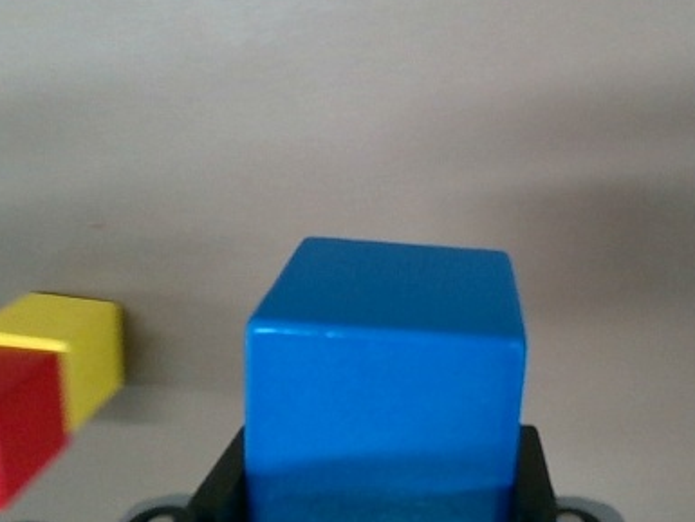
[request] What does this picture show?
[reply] A blue block sits between the dark fingers of a gripper, with a red block and a yellow block off to the left on a plain greyish surface.
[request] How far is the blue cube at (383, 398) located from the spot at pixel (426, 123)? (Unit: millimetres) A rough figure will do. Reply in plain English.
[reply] From the blue cube at (383, 398) to the spot at pixel (426, 123) it is 213 mm.
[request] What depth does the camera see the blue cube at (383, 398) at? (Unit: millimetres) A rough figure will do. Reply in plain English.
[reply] The camera's distance to the blue cube at (383, 398) comes out to 130 mm.
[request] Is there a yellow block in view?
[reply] Yes, on the left.
